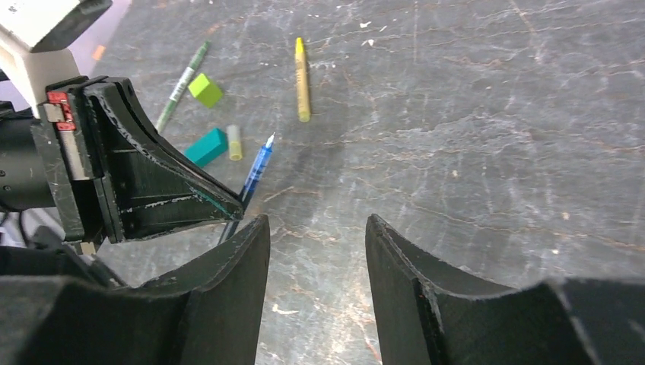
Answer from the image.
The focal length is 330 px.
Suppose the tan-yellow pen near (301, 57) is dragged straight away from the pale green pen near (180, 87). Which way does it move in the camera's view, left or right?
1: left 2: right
2
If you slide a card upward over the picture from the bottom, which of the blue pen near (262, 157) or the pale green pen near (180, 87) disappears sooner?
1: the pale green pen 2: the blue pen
2
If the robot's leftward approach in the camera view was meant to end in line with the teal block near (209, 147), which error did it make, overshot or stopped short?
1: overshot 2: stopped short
2
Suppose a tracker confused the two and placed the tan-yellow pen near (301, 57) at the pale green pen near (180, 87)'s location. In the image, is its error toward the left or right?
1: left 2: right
1
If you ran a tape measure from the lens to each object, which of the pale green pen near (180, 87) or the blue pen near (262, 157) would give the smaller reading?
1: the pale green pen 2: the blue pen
2
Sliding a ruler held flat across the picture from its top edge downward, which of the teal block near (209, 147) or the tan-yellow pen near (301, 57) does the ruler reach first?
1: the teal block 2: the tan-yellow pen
2
